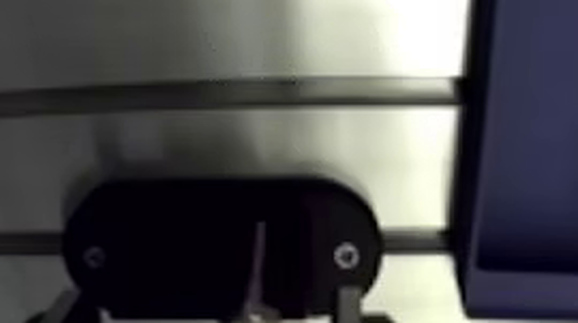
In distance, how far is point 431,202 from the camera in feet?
0.846

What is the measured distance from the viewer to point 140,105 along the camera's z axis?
25.9 cm

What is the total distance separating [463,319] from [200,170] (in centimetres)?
10.1

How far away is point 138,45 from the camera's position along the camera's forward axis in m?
0.248

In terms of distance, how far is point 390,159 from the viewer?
0.254 metres

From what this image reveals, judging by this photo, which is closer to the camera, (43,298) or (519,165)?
(519,165)

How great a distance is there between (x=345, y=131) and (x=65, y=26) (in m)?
0.094

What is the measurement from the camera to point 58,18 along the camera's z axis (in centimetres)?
24.7

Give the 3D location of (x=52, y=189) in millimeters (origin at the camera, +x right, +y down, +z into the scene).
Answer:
(-79, 8, 266)

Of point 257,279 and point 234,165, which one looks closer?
point 257,279

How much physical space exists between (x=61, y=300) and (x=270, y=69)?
10.9cm

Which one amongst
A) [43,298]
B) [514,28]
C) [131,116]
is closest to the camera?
[514,28]

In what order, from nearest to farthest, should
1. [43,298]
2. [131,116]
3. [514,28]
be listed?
[514,28], [131,116], [43,298]

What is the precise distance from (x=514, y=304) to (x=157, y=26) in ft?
0.447

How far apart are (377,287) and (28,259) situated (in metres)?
0.122

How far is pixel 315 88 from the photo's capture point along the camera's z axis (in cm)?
25.5

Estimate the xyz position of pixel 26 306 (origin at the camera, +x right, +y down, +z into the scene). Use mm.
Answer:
(-95, 51, 284)

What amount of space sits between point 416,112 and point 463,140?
17 mm

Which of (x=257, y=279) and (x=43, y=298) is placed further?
(x=43, y=298)

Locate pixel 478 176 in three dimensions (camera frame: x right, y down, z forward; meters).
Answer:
(0.052, 0.004, 0.220)

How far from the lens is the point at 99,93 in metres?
0.261

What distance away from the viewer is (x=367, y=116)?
25.0 cm

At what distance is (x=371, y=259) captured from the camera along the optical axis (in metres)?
0.254
